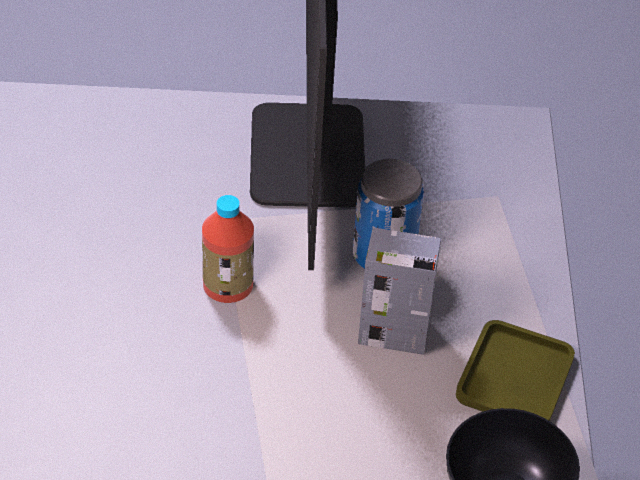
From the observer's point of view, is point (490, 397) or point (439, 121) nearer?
point (490, 397)

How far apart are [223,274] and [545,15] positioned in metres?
1.91

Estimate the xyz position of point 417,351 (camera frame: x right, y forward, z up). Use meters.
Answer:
(0.129, 2.034, -0.148)

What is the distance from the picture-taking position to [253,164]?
2.27 m

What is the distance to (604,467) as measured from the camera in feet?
9.17

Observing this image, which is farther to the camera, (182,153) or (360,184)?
(182,153)

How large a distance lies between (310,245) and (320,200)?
0.23m

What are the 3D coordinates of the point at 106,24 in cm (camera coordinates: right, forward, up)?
(-50.4, 363.1, 50.9)

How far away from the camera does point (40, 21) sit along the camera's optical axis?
362.8 centimetres

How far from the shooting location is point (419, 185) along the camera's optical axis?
2049mm

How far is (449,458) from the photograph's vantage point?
6.087 feet

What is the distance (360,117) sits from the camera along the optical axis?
235.1cm

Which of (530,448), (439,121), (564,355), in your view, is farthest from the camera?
(439,121)

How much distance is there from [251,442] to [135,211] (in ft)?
1.45

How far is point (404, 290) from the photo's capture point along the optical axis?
1955mm

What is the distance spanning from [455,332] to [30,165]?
679 millimetres

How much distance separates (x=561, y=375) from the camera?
200.6cm
